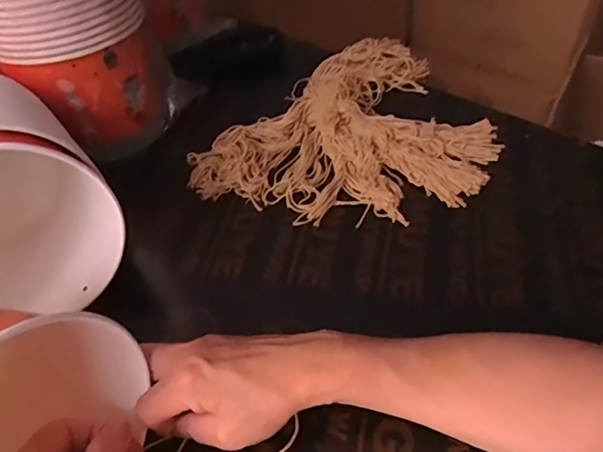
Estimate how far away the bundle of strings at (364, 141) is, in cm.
55.3
